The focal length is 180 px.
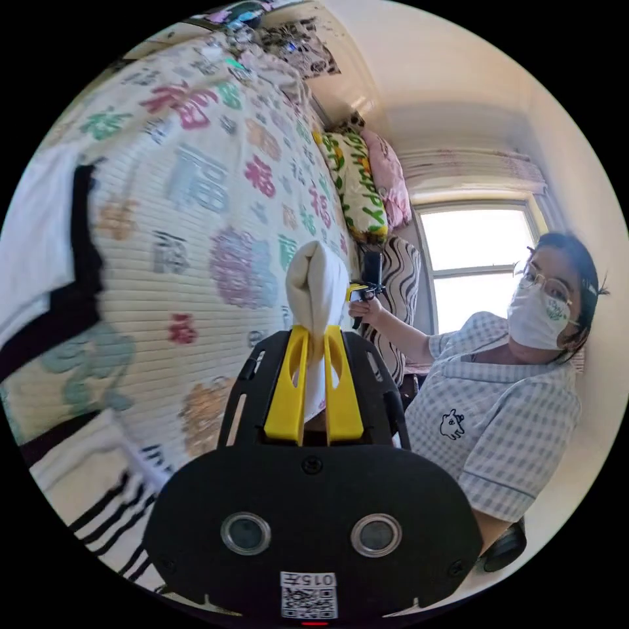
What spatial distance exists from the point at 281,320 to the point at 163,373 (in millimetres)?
312

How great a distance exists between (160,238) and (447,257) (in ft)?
7.76

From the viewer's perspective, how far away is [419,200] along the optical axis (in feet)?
5.54

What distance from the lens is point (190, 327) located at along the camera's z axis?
0.26 metres

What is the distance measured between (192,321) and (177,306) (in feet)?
0.12

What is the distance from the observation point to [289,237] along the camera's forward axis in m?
0.54

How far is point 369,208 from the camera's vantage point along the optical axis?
46.75 inches

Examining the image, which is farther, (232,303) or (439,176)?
(439,176)

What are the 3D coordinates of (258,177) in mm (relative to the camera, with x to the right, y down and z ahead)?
(-169, -417, 418)

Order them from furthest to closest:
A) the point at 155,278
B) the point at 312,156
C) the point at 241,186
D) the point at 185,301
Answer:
the point at 312,156 → the point at 241,186 → the point at 185,301 → the point at 155,278

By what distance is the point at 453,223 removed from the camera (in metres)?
1.67

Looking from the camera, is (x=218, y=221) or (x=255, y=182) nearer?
(x=218, y=221)

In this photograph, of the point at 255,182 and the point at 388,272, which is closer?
the point at 255,182

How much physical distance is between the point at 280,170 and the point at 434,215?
7.068ft

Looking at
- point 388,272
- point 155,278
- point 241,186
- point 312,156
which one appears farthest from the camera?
point 388,272

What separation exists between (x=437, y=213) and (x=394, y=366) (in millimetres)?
1982

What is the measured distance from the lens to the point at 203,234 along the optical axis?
284mm

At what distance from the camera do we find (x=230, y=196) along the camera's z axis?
0.34m

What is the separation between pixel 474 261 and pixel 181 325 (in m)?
2.50

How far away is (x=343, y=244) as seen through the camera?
3.602ft

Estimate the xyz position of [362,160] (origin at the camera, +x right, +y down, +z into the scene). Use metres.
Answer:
(0.369, -1.320, 1.131)

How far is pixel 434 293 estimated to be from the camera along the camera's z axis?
5.304ft

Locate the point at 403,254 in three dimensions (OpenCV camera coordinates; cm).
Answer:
(66.4, -51.4, 126.9)
